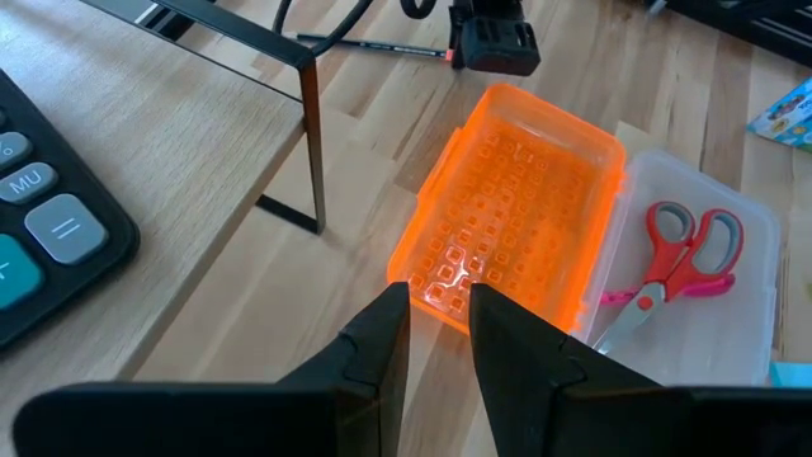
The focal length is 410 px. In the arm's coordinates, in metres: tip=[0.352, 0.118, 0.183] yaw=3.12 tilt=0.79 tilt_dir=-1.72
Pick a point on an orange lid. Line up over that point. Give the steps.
Orange lid: at (505, 229)
Where the gripper would land: (388, 378)
Gap right in the image ≈ 0.095 m
Gap up in the image ≈ 0.119 m
Image right, in the arm's axes = (cos(yaw), sin(yaw)) = (cos(3.12), sin(3.12)) = (-1.000, 0.022)
Image up, in the arm's axes = (-sin(yaw), cos(yaw)) = (-0.022, -1.000)
Move = gap right × image right + gap up × image up = 0.095 × (-1.000, 0.022) + 0.119 × (-0.022, -1.000) = (-0.098, -0.117) m
New position = tip + move = (0.352, 0.118) + (-0.098, -0.117) = (0.254, 0.001) m
Length of the move = √((-0.098)² + (-0.117)²) = 0.153 m
Lined up before moving (within 0.02 m)? 0.153 ≥ 0.02, so no
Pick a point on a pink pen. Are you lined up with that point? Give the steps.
Pink pen: at (615, 298)
Where the gripper would land: (388, 378)
Gap right in the image ≈ 0.177 m
Gap up in the image ≈ 0.059 m
Image right, in the arm's axes = (cos(yaw), sin(yaw)) = (cos(3.12), sin(3.12)) = (-1.000, 0.022)
Image up, in the arm's axes = (-sin(yaw), cos(yaw)) = (-0.022, -1.000)
Move = gap right × image right + gap up × image up = 0.177 × (-1.000, 0.022) + 0.059 × (-0.022, -1.000) = (-0.178, -0.055) m
New position = tip + move = (0.352, 0.118) + (-0.178, -0.055) = (0.174, 0.063) m
Length of the move = √((-0.178)² + (-0.055)²) = 0.186 m
Lined up (within 0.02 m)? 0.186 ≥ 0.02, so no
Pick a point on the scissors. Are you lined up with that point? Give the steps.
Scissors: at (675, 273)
Where the gripper would land: (388, 378)
Gap right in the image ≈ 0.226 m
Gap up in the image ≈ 0.078 m
Image right, in the arm's axes = (cos(yaw), sin(yaw)) = (cos(3.12), sin(3.12)) = (-1.000, 0.022)
Image up, in the arm's axes = (-sin(yaw), cos(yaw)) = (-0.022, -1.000)
Move = gap right × image right + gap up × image up = 0.226 × (-1.000, 0.022) + 0.078 × (-0.022, -1.000) = (-0.228, -0.073) m
New position = tip + move = (0.352, 0.118) + (-0.228, -0.073) = (0.124, 0.045) m
Length of the move = √((-0.228)² + (-0.073)²) = 0.239 m
Lined up (within 0.02 m)? 0.239 ≥ 0.02, so no
